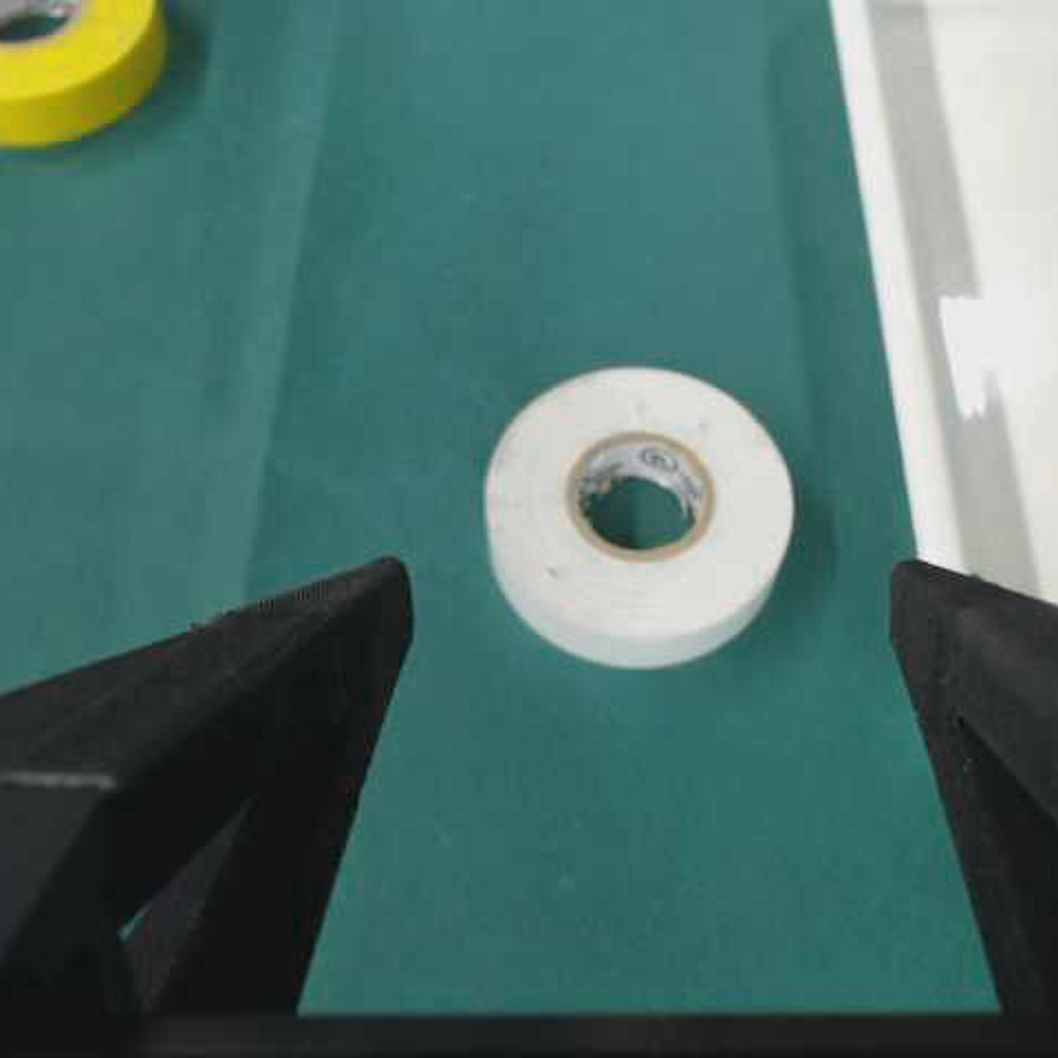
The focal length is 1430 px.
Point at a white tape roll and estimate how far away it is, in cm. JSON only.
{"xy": [620, 607], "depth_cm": 33.2}
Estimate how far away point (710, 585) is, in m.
0.336
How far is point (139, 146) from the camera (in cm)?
40.0
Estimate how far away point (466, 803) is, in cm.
32.4
